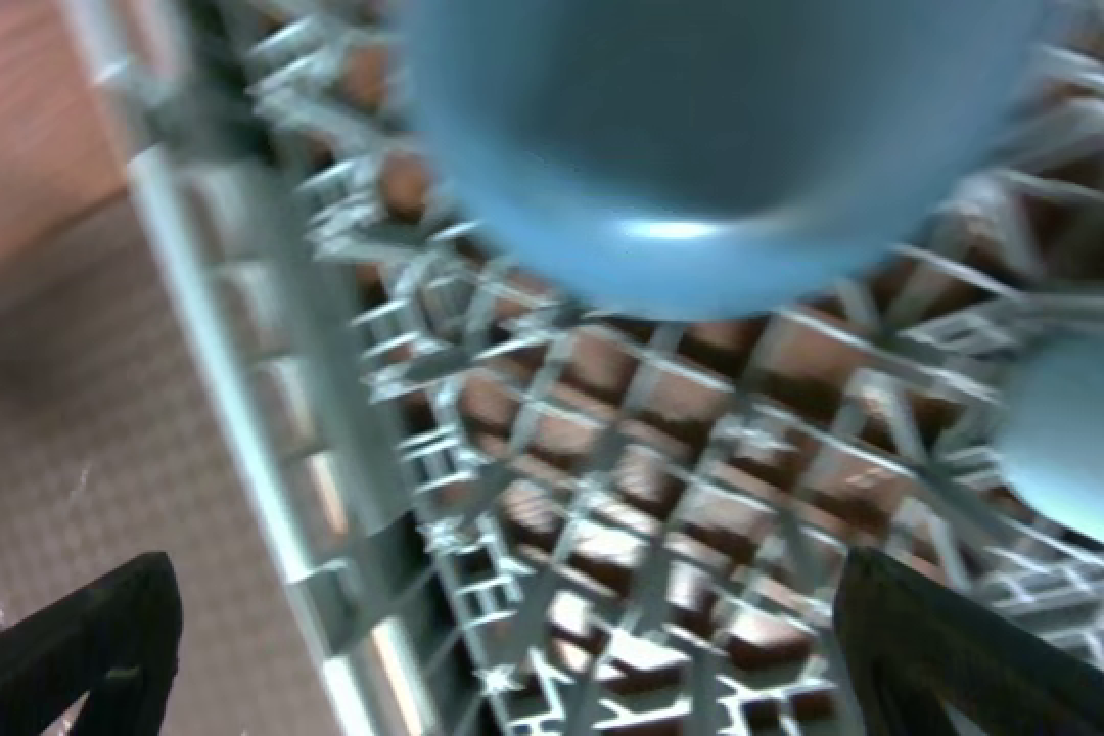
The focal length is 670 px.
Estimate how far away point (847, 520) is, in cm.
27.3
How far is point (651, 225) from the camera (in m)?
0.184
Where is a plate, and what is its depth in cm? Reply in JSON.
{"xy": [726, 142], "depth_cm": 17.5}
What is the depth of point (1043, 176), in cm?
23.3
